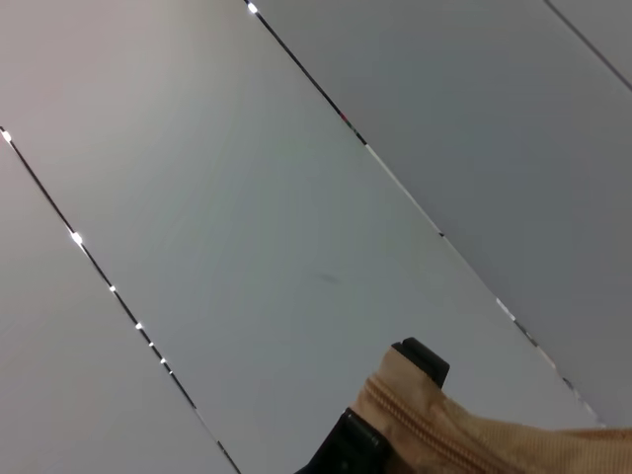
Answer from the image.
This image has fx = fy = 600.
(1) Camera distance of the grey panelled wall at 296,197, in centimetres? Use a full sentence.
Solution: The camera is separated from the grey panelled wall at 296,197 by 82.7 cm.
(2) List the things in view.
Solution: Grey panels, tan fabric, black gripper parts
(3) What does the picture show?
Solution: A piece of tan ribbed fabric sits by black gripper parts in front of a plain grey panelled surface with dark, shiny diagonal seams.
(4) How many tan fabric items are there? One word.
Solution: One
